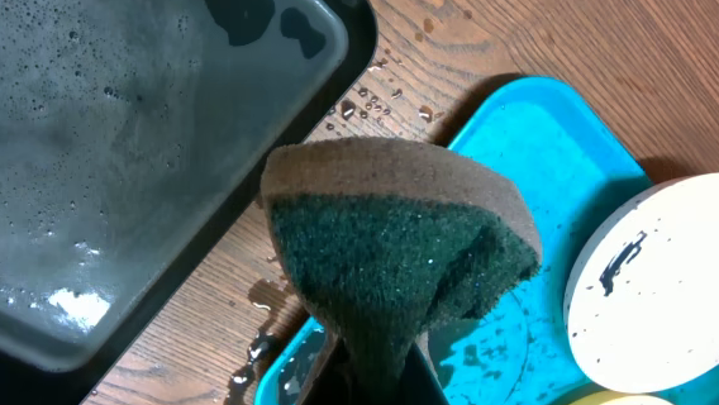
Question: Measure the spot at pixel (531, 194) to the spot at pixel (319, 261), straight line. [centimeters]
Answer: The distance is about 24.5 cm.

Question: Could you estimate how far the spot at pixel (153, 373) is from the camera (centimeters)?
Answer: That's 25.6 cm.

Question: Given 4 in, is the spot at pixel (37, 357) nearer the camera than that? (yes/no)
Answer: No

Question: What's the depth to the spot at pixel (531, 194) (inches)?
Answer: About 11.1 in from the camera.

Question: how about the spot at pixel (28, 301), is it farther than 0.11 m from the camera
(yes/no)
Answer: Yes

